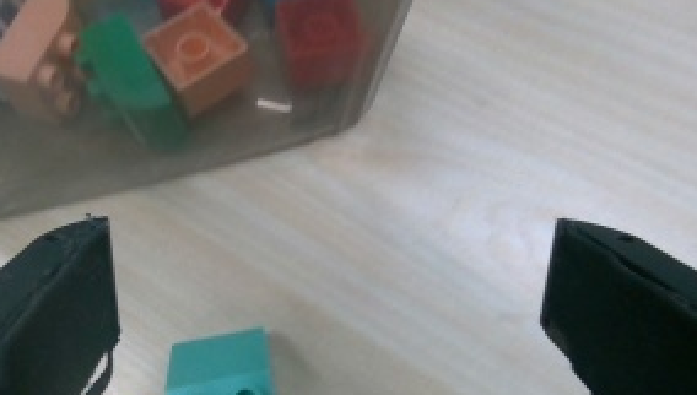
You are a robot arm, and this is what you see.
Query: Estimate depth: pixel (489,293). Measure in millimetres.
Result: 202 mm
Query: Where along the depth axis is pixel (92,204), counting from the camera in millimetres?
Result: 205 mm
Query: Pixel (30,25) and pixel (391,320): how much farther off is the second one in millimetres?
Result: 89 mm
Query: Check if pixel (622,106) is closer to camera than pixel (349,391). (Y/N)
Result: N
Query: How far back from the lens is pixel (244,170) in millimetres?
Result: 215 mm
